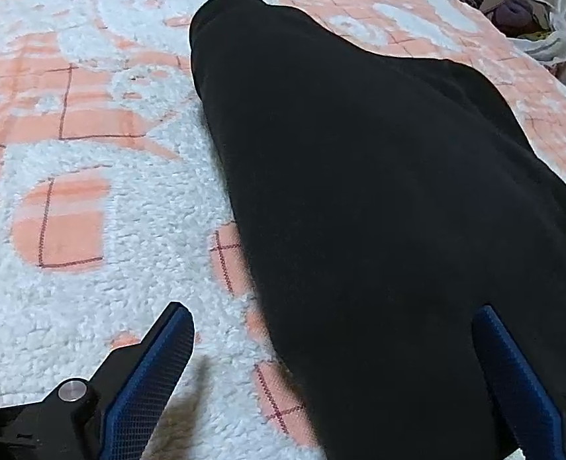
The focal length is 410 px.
From the lens, the spot at <61, 146> is about 18.6 cm away.
Looking through the camera, the spot at <418, 271> is about 11.9 cm away.
Taking depth into account, the spot at <418, 271> and the spot at <39, 37> are 31.2 cm apart.
As the crow flies, the spot at <298, 115> to the spot at <61, 146> is 12.6 cm.
The spot at <370, 183> sits 13.7 cm from the camera.
By my estimate, the spot at <259, 425> is 12.8 cm from the camera.
The z-distance from the camera to the spot at <341, 312> is 11.8 cm.
Of the spot at <298, 115> and the spot at <39, 37>, the camera is closer to the spot at <298, 115>.
